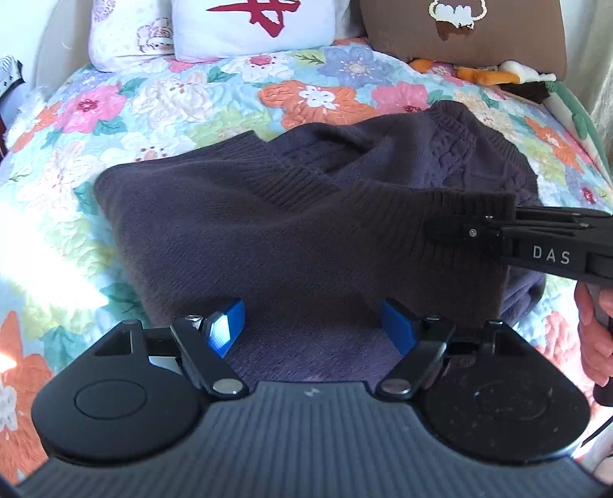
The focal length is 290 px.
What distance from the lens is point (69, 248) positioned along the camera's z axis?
219 millimetres

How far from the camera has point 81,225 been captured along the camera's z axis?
23.8cm

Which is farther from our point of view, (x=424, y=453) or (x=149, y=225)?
(x=149, y=225)

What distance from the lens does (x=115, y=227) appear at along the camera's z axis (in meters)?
0.199

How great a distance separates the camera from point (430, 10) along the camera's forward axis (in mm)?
429

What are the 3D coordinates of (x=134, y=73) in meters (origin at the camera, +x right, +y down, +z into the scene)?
(-0.349, -0.326, 0.421)

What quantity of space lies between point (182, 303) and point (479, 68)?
781 millimetres

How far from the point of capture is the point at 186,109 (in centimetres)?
37.7

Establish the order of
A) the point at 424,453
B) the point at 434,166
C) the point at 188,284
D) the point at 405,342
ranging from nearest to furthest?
the point at 424,453, the point at 405,342, the point at 188,284, the point at 434,166

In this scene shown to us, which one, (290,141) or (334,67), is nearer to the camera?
(290,141)

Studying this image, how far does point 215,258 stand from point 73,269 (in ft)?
0.598

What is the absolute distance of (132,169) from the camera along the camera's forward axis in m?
0.229

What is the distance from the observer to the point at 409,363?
0.227 feet

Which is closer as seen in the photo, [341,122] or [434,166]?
[434,166]

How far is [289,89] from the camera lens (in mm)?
384

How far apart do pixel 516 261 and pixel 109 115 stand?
1.739 feet

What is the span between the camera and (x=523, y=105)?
1.765 ft

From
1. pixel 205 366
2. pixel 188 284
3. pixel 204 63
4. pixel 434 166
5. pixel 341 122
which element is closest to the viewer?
pixel 205 366

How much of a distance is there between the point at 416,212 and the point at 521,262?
0.075 metres

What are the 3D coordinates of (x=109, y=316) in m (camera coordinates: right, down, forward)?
(-0.171, 0.068, 0.195)

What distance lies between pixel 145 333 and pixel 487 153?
43.5cm

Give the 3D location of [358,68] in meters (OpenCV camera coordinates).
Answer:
(0.095, -0.325, 0.476)

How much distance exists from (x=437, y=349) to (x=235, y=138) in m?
0.317
